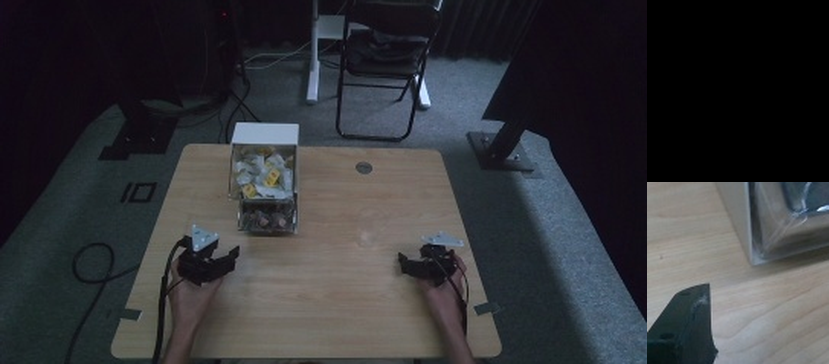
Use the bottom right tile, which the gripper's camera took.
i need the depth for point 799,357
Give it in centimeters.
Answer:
16.8
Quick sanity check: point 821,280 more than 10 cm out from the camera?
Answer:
yep
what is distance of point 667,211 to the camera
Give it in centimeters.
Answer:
24.0
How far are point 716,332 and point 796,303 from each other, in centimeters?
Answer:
5.1
